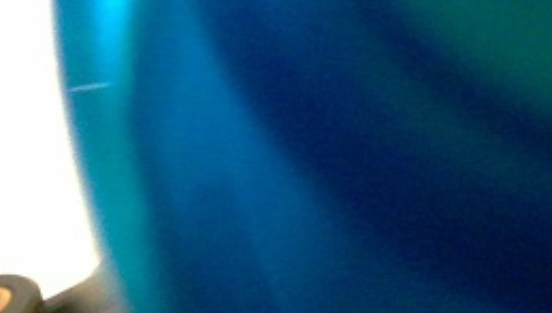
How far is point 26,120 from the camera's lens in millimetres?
203

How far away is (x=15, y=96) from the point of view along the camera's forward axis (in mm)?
207

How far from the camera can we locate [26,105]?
20.5 cm

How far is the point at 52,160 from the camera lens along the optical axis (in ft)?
0.640

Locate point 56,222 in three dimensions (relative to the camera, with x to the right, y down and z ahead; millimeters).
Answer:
(-81, 24, 187)

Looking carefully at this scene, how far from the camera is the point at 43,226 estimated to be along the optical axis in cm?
18.7

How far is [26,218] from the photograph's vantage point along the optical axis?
0.189 metres

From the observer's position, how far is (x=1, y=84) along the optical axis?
21.0cm

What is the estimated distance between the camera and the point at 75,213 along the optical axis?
0.187 meters

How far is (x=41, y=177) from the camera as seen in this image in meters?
0.193
